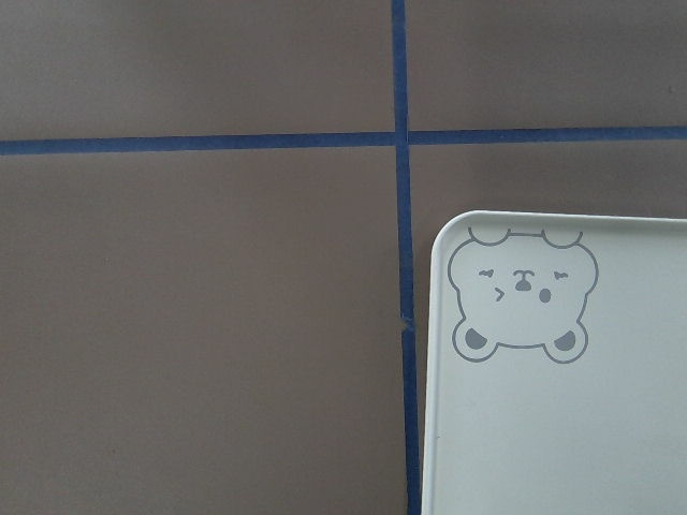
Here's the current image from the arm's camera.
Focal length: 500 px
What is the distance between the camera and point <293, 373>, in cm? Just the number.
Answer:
36.3
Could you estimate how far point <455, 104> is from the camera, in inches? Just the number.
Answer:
14.4
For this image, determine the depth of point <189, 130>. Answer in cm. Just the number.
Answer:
35.7
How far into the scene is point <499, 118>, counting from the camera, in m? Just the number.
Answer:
0.368
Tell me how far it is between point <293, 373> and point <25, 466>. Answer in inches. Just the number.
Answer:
7.9
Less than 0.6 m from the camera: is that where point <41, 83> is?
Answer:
Yes
